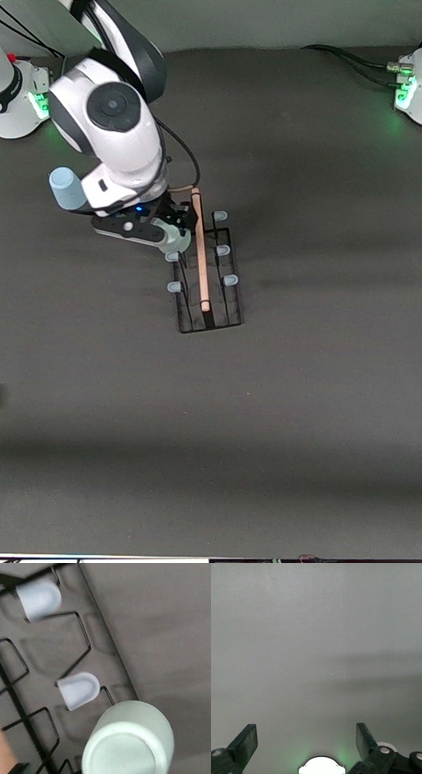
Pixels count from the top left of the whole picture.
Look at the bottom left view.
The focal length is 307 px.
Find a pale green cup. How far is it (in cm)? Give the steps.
Location: (127, 753)
Edge pixels: (90, 737), (168, 772)
Size in pixels = sqrt((168 - 90)^2 + (772 - 737)^2) = 85 px
Actual size ≈ 5.4 cm
Distance from the camera = focal length * actual size / size in pixels = 307 * 5.4 / 85 = 19.5 cm
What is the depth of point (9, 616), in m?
0.332
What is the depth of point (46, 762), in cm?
36.1
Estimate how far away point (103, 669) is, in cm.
34.1
